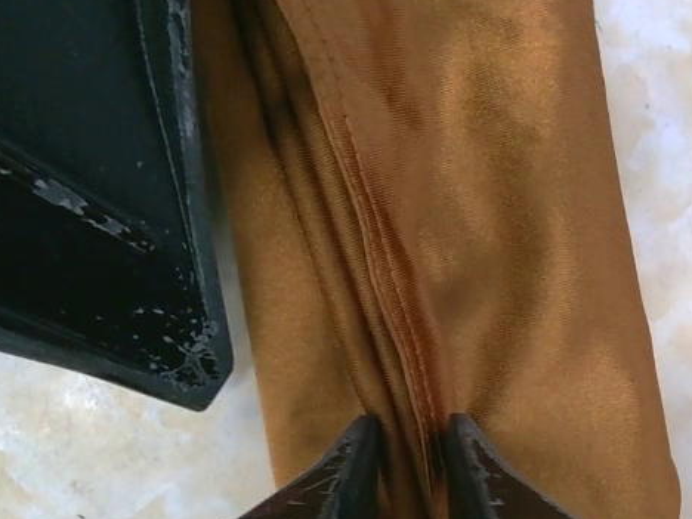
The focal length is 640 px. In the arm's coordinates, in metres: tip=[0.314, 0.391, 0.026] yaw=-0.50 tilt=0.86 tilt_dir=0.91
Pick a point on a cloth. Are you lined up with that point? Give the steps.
Cloth: pixel (404, 99)
Where the gripper would land if it went straight down: (412, 429)
Gap right in the picture ≈ -0.003 m
Gap up in the picture ≈ 0.076 m
Picture right, in the arm's axes = (cos(yaw), sin(yaw)) = (cos(-0.50), sin(-0.50)) = (0.878, -0.479)
Picture up, in the arm's axes = (-sin(yaw), cos(yaw)) = (0.479, 0.878)
Move = gap right · picture right + gap up · picture up = -0.003 · (0.878, -0.479) + 0.076 · (0.479, 0.878) = (0.034, 0.068) m
New position = tip + move = (0.314, 0.391) + (0.034, 0.068) = (0.348, 0.459) m
Distance to move = √(0.034² + 0.068²) = 0.076 m
Lined up (within 0.02 m)? 0.076 ≥ 0.02, so no
